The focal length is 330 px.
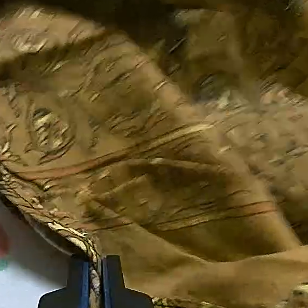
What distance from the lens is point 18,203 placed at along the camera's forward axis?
120mm

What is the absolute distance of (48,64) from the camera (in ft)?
0.521

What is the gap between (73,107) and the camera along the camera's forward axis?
0.150 metres

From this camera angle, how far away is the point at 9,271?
0.126 meters

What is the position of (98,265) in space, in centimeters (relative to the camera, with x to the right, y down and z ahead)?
(-1.8, 3.6, 10.5)

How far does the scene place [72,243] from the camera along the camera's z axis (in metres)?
0.110

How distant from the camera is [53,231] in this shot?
0.114 metres

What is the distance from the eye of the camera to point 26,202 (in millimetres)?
122

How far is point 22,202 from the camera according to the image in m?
0.120

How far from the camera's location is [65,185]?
0.133 meters

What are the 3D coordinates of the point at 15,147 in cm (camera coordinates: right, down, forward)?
(-6.1, -0.3, 13.9)

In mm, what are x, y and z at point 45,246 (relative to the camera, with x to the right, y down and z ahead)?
(-46, 40, 135)
